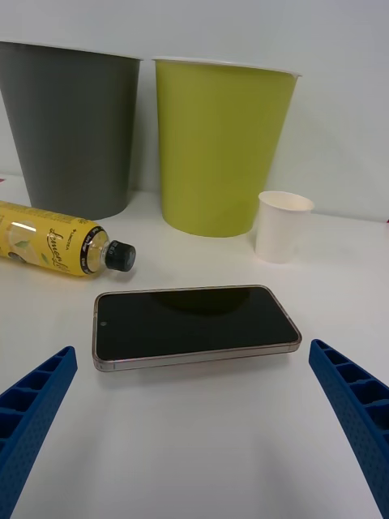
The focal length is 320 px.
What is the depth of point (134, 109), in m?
0.480
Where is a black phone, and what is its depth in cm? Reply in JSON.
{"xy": [121, 330], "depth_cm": 24.3}
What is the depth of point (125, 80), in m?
0.423
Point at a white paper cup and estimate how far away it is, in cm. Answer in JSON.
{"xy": [281, 222], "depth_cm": 39.5}
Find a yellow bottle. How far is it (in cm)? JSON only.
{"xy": [73, 246], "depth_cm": 32.7}
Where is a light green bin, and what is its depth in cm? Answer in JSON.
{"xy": [218, 139], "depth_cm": 40.4}
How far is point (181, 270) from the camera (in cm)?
39.7
